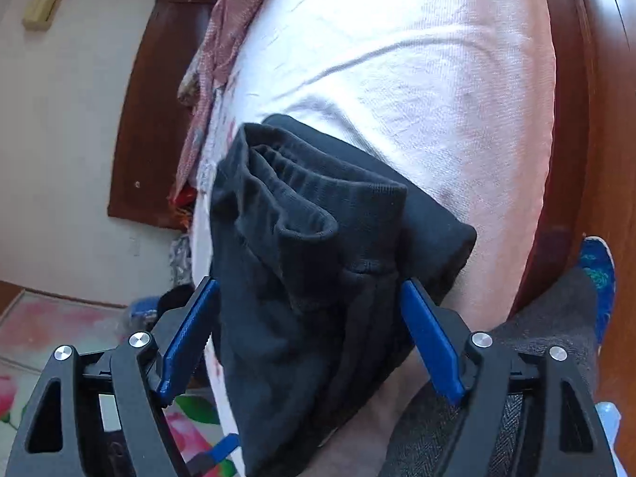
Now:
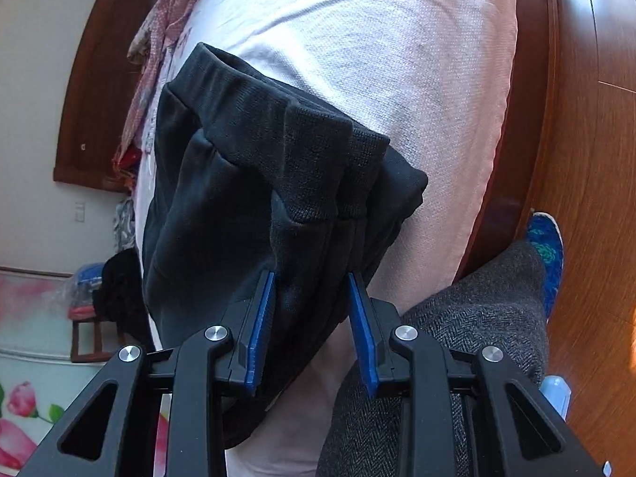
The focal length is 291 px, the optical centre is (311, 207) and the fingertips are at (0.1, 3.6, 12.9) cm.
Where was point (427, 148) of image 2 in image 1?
[479, 196]
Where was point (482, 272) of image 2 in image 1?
[536, 304]
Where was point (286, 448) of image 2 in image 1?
out of view
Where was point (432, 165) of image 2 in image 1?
[483, 212]
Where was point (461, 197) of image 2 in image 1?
[512, 239]
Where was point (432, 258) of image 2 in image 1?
[485, 301]
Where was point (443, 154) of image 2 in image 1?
[495, 201]
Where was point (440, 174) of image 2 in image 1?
[491, 221]
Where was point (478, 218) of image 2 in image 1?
[530, 255]
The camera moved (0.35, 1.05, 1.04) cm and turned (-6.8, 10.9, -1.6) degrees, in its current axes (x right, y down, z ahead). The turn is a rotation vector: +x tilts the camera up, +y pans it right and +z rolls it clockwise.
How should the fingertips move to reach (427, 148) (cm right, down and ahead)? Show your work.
Match in image 1: (479, 196)
Lens distortion: too large to triangulate
Depth by eye: about 14.6 cm
Right of the camera: about 6.3 cm
Down from the camera: about -3.2 cm
Offset = (right, down, depth) - fingertips = (6.3, -3.2, 14.6) - (0.1, 3.6, 12.9) = (6.2, -6.8, 1.7) cm
If I closed now, would that point be between the fingertips? no
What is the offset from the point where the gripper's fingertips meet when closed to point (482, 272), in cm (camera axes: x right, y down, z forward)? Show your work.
Match in image 1: (536, 304)
Lens distortion: too large to triangulate
Depth by eye: about 23.5 cm
Right of the camera: about 16.1 cm
Down from the camera: about 6.1 cm
Offset = (right, down, depth) - fingertips = (16.1, 6.1, 23.5) - (0.1, 3.6, 12.9) = (16.0, 2.5, 10.6) cm
If I closed now, would that point be between the fingertips? no
